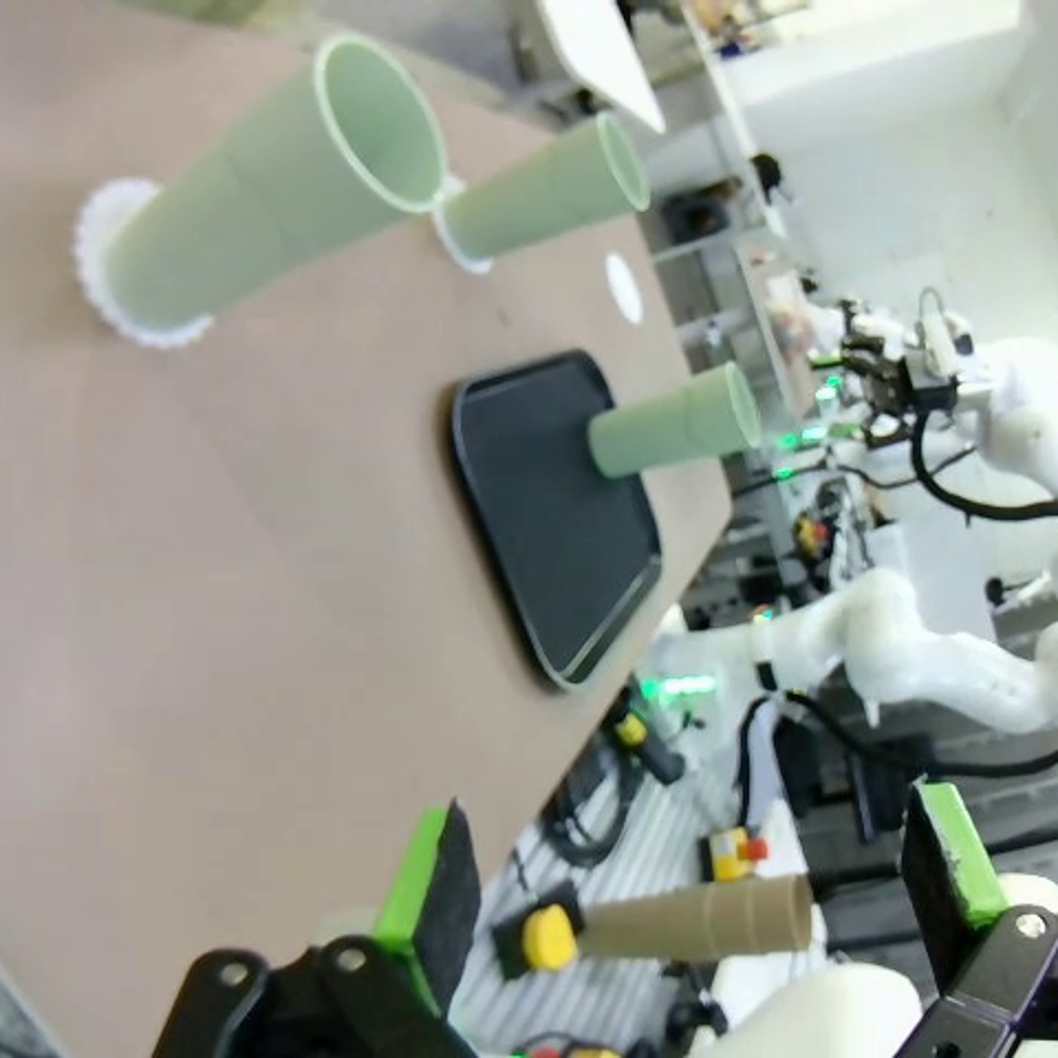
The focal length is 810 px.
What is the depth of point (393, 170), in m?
0.329
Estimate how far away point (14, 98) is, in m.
0.263
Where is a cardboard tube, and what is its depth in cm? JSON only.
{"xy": [754, 915], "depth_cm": 76.1}
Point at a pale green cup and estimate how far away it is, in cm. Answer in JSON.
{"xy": [702, 419], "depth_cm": 76.2}
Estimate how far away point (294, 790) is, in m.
0.370
